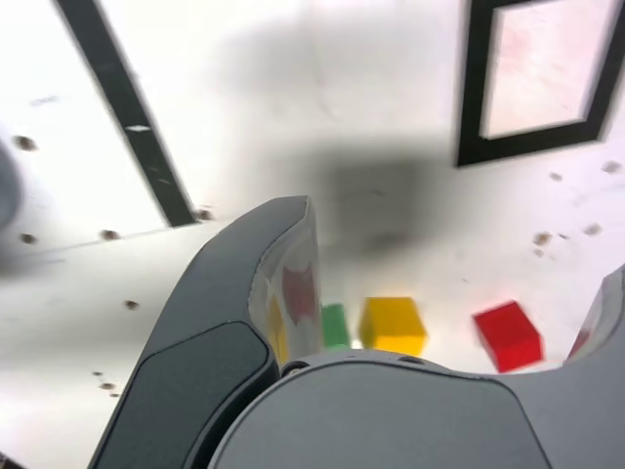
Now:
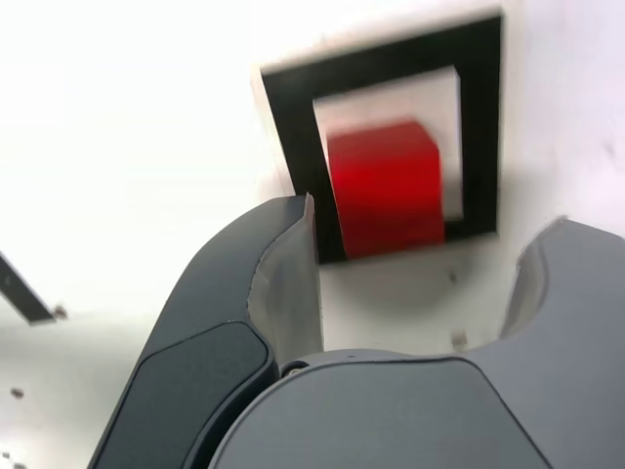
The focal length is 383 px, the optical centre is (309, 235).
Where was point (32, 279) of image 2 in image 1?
[189, 179]
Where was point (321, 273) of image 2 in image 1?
[455, 173]
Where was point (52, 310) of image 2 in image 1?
[197, 212]
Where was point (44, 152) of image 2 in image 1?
[247, 42]
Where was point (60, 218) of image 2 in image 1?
[239, 112]
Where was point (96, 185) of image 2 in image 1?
[286, 78]
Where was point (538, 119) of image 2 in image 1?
out of view
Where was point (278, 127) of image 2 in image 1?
[466, 30]
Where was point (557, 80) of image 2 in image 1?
out of view
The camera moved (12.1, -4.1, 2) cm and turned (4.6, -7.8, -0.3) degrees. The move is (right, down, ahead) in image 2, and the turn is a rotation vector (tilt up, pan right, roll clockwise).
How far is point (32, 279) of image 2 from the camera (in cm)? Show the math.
In image 1: (189, 179)
Lens distortion: small
Corrected for the turn = (189, 179) rotated by (-4.6, 7.8, 0.3) degrees = (245, 211)
Parallax in x = 245 - 32 = 213 px
Pixels from centre = 245 - 309 = -64 px
Depth = (focal length × move right - pixels from centre × move ahead) / parallax = (383 × 12.1 - (-64) × 2) / 213 = (4634.3 - (-128)) / 213 = 4762.3 / 213 = 22.4 cm
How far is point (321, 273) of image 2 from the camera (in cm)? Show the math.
In image 1: (455, 173)
Lens distortion: small
Corrected for the turn = (455, 173) rotated by (-4.6, 7.8, 0.3) degrees = (517, 202)
Parallax in x = 517 - 321 = 196 px
Pixels from centre = 517 - 309 = 208 px
Depth = (focal length × move right - pixels from centre × move ahead) / parallax = (383 × 12.1 - 208 × 2) / 196 = (4634.3 - 416) / 196 = 4218.3 / 196 = 21.5 cm
